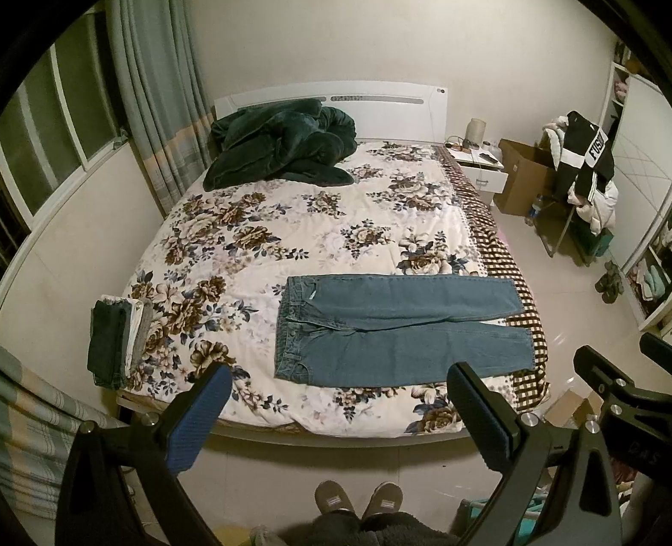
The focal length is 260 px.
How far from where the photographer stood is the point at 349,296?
3.096ft

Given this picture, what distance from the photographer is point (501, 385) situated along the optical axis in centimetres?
71.5

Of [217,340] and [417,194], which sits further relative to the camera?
[417,194]

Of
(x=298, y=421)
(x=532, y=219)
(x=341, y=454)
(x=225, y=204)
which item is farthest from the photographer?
(x=532, y=219)

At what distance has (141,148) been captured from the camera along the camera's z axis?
1.188 meters

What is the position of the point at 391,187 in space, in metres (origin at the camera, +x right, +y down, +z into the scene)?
(0.309, -0.483, 1.392)

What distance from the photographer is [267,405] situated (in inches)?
28.97

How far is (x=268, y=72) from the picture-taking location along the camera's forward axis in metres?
1.574

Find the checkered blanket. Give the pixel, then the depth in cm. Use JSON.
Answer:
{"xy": [484, 227], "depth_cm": 114.8}

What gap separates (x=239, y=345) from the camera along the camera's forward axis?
0.852 metres

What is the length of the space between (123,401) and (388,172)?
193.6 centimetres

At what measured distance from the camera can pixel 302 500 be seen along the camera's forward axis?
0.852m

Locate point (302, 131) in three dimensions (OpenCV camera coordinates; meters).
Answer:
(-0.191, -0.824, 1.353)

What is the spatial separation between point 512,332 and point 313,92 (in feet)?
6.657

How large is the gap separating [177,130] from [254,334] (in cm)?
164.8

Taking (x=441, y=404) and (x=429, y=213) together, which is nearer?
(x=441, y=404)

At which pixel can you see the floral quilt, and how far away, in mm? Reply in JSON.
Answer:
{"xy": [292, 219], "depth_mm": 1243}

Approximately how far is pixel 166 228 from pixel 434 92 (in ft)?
6.908

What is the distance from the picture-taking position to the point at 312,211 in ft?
4.170
